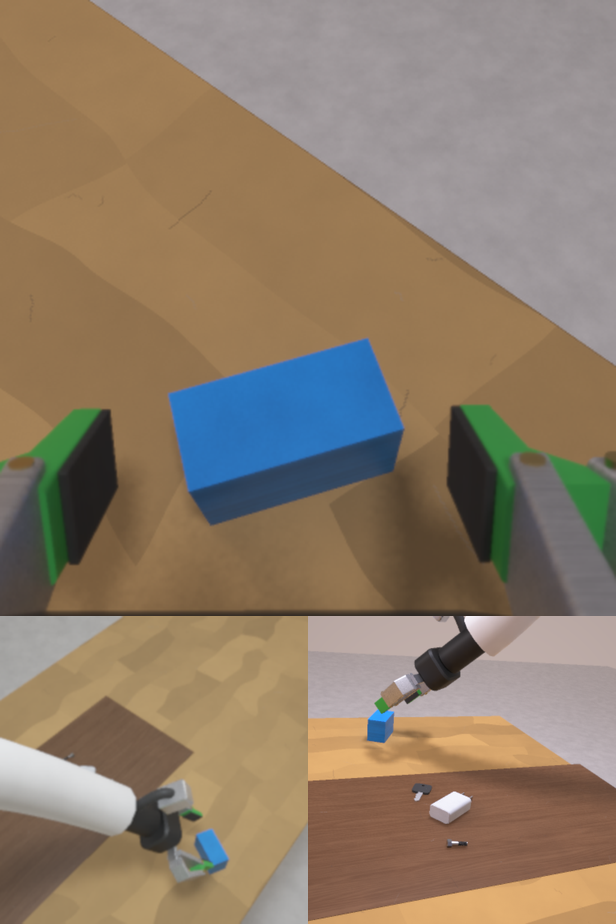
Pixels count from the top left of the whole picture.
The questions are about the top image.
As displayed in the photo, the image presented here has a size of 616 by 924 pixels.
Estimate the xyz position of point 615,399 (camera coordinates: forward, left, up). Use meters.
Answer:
(0.221, -0.102, -0.030)

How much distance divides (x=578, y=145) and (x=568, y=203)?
130 mm

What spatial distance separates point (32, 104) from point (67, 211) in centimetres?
7.2

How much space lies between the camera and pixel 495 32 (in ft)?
4.243

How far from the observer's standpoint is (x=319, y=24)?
132.6 cm

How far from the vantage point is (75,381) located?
23.0cm

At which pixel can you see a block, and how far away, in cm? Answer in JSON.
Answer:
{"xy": [287, 430], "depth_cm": 17.9}

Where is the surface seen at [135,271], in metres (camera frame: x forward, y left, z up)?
(0.254, 0.067, 0.014)

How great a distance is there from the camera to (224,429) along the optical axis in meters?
0.179

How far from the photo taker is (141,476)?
0.691ft

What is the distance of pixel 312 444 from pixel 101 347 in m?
0.100

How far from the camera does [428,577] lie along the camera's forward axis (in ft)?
0.632

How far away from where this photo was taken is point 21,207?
27.3 cm

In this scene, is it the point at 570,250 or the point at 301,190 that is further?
the point at 570,250

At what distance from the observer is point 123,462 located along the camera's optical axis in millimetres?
214

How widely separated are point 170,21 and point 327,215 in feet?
4.105
